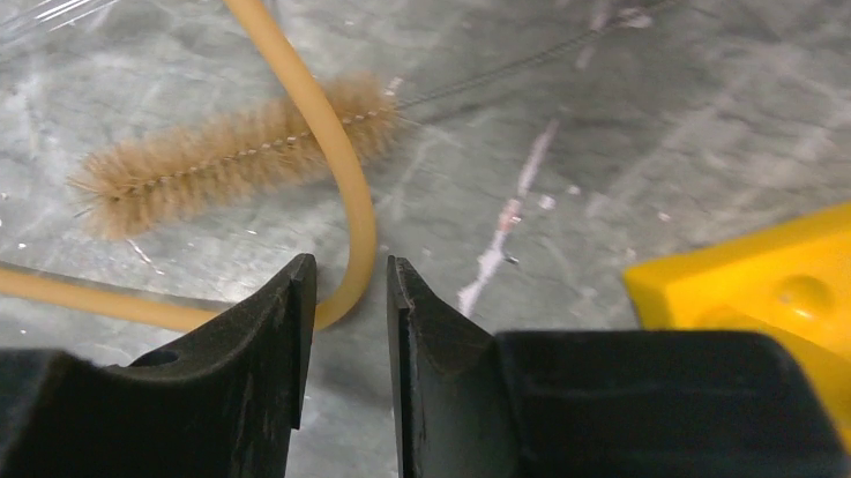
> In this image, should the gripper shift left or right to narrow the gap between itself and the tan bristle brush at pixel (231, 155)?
left
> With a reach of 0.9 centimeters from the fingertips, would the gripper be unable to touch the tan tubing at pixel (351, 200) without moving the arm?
yes
